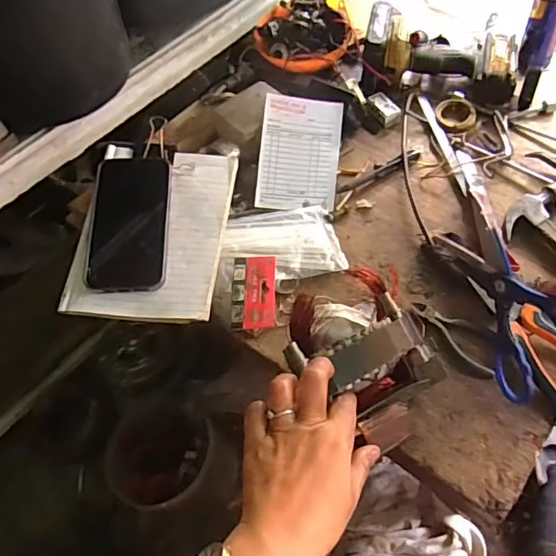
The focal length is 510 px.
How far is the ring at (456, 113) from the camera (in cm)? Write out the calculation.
Opposite edges: (435, 115), (476, 115)
Actual size: about 5.7 cm
Apparent size = 476 - 435 = 41 px
Depth = focal length * actual size / apparent size = 510 * 5.7 / 41 = 70.9 cm
